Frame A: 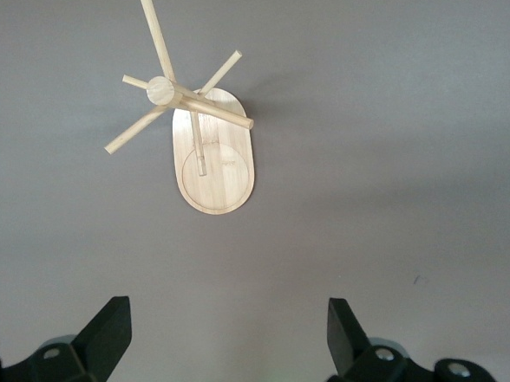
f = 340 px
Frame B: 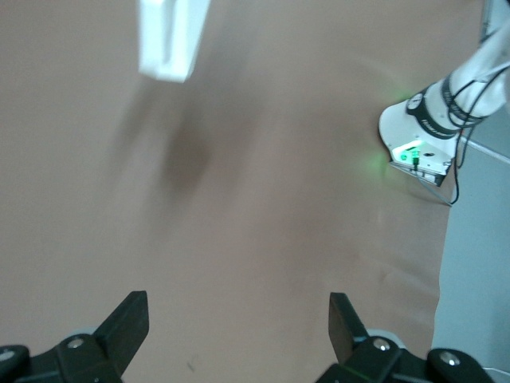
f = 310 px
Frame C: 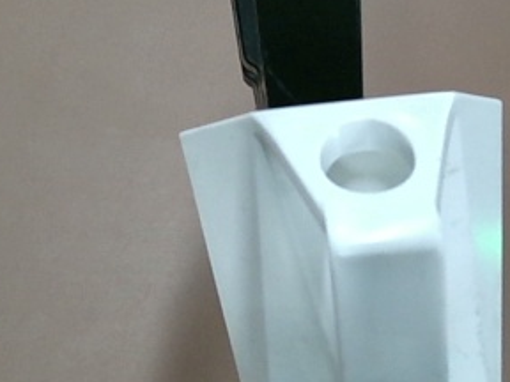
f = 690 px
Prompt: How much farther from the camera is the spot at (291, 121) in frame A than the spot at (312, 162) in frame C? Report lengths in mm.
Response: 417

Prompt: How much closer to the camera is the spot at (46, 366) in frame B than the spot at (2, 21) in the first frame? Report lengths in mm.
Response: 453

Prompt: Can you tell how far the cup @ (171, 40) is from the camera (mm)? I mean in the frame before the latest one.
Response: 381

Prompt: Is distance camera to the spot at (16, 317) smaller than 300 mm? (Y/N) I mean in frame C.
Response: N

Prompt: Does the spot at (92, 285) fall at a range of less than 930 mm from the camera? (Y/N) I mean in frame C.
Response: Y

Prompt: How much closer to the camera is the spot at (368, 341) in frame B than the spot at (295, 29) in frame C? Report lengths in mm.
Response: 121

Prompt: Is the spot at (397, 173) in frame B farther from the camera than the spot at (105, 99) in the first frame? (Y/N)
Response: Y

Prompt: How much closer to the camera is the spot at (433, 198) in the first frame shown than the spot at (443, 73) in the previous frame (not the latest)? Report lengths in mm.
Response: 273

